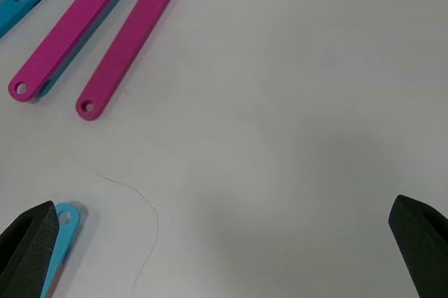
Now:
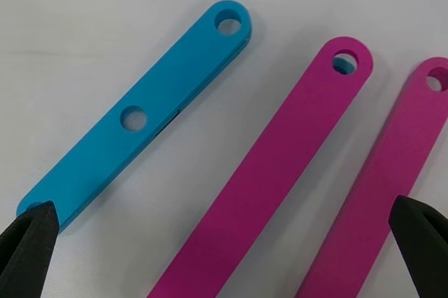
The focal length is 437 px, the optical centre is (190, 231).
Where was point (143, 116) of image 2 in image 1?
out of view
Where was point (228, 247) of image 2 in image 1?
[55, 51]
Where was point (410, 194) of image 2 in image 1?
[158, 32]
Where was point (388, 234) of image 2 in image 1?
[138, 47]
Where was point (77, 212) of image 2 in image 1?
out of view
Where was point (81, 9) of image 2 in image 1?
out of view
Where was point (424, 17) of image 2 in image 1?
out of view
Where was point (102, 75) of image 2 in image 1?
out of view
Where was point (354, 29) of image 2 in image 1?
out of view
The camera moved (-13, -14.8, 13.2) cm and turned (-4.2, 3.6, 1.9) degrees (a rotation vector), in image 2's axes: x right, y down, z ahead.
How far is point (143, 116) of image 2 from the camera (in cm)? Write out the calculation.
Same point in image 1: out of view, so can't triangulate
Estimated depth ≈ 16.8 cm
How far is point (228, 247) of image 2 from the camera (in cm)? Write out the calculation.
Same point in image 1: (55, 51)
Lens distortion: small
With the camera's turn undone = (55, 51) rotated by (4.2, -3.6, -1.9) degrees = (12, 13)
Shift in y = 13 − 247 = -234 px
Pixels from centre = 13 − 231 = -218 px
Depth = (focal length × move down − pixels from centre × move ahead) / shift = (437 × (-14.8) − (-218) × 13.2) / (-234) = (-6467.6 − (-2877.6)) / (-234) = -3590 / (-234) = 15.3 cm
